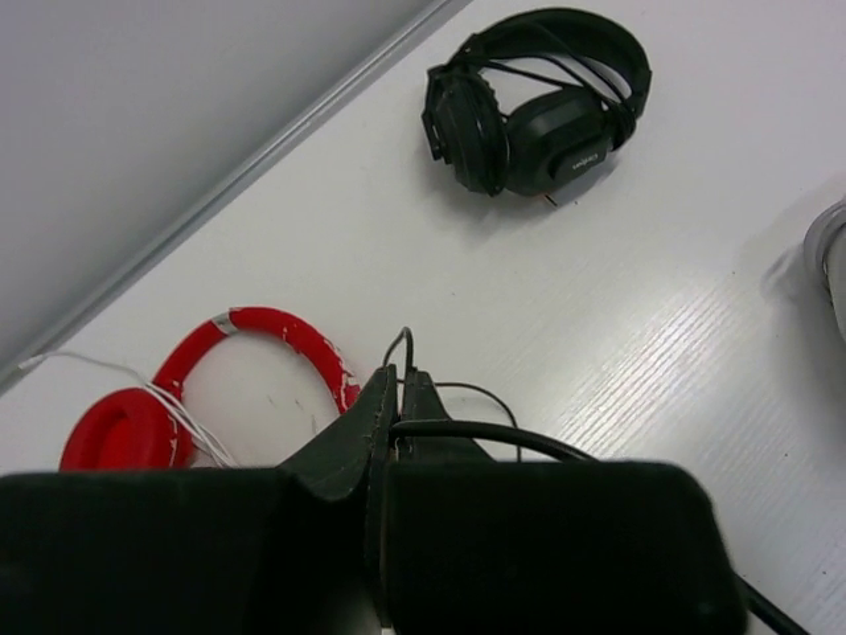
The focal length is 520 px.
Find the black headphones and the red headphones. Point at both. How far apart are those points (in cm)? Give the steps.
Black headphones: pixel (530, 151), depth ~ 35.8 cm
Red headphones: pixel (127, 430), depth ~ 35.9 cm
Gap in the image plane ~ 34.1 cm
Depth gap = 35.9 - 35.8 = 0.1 cm
Total distance = sqrt(gap in the image plane**2 + depth gap**2) = sqrt(34.1**2 + 0.1**2) = 34.1 cm
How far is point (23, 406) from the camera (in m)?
0.430
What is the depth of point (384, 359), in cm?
39.2
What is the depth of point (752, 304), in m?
0.363
